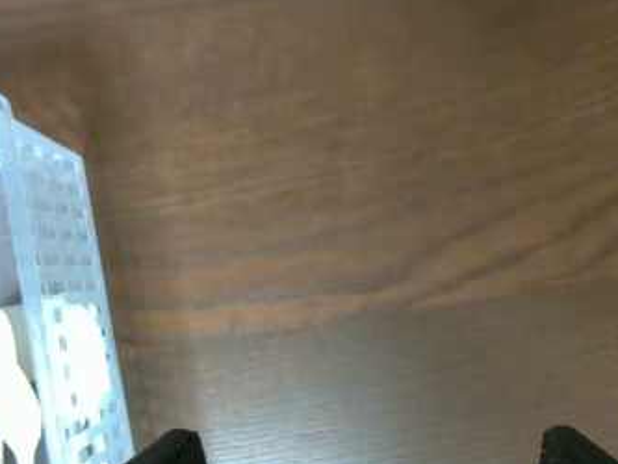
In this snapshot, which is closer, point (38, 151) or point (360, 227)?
point (38, 151)

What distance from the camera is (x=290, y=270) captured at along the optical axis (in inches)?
13.84

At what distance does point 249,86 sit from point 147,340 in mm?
160

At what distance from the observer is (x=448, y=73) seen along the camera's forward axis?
0.347m

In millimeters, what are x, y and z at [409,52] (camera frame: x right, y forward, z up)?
(59, 350, 104)

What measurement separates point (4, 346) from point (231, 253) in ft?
0.447

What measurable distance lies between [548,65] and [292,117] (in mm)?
152

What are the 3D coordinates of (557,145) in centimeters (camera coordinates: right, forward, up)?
(14.4, 33.8, 5.0)

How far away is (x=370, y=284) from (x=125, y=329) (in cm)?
14.6

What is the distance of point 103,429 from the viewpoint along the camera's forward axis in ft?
1.051

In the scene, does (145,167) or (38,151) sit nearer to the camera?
(38,151)

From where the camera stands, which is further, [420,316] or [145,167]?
[145,167]

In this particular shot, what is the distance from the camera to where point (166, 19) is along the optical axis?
1.206 ft

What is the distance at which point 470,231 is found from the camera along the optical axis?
34.1 cm

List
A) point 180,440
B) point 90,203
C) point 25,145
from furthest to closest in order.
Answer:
1. point 90,203
2. point 25,145
3. point 180,440

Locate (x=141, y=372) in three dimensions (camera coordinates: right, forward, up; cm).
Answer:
(-9.7, 35.8, -8.2)

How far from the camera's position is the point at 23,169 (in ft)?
0.931

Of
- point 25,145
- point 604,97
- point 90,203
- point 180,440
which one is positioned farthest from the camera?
point 90,203

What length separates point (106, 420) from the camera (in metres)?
0.328

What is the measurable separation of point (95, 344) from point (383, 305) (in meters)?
0.158

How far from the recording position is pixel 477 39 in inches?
13.63

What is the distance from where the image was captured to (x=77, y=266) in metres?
0.328

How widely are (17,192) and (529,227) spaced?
262mm
